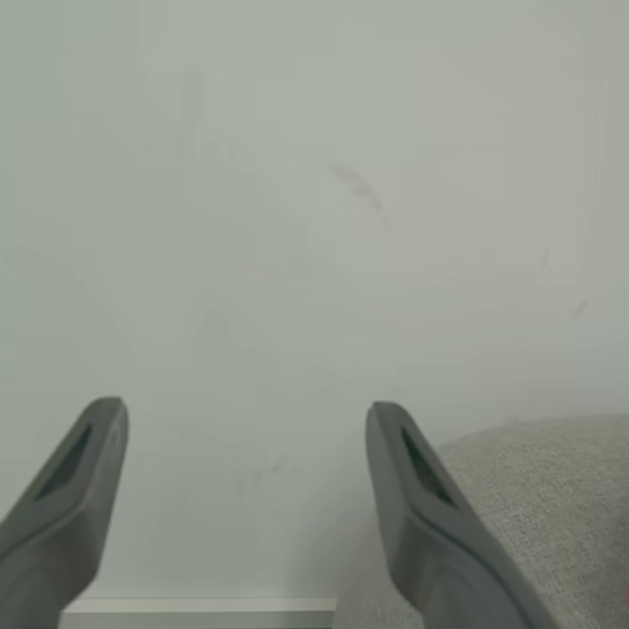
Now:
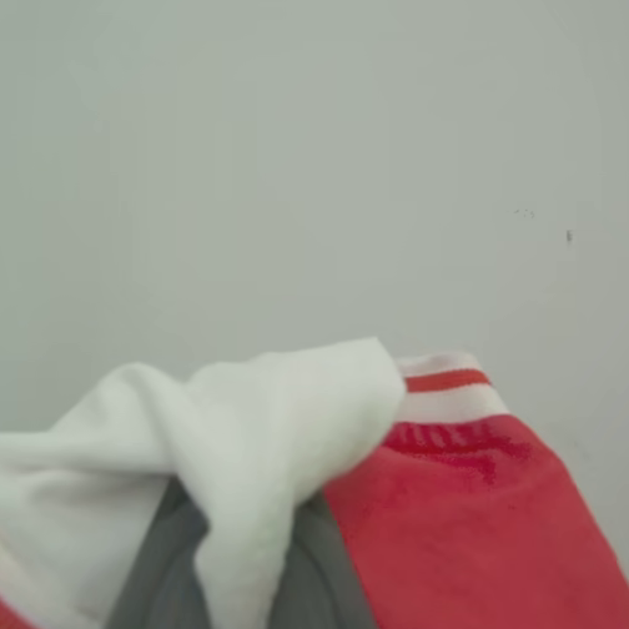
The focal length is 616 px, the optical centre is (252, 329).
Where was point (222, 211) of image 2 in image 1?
out of view
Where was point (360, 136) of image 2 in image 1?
out of view
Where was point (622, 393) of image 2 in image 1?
[400, 101]
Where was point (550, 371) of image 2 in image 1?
[312, 78]
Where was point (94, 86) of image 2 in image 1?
out of view
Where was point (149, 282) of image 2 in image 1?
out of view
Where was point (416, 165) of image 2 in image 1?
out of view
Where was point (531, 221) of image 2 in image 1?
out of view
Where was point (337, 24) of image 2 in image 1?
out of view
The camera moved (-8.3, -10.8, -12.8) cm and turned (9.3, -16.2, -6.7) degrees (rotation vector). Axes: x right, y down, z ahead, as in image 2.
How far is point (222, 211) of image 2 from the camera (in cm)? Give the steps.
Same point in image 1: out of view, so can't triangulate
Estimated depth ~ 50.2 cm
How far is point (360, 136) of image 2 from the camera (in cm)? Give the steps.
Same point in image 1: out of view, so can't triangulate
Estimated depth ~ 45.8 cm
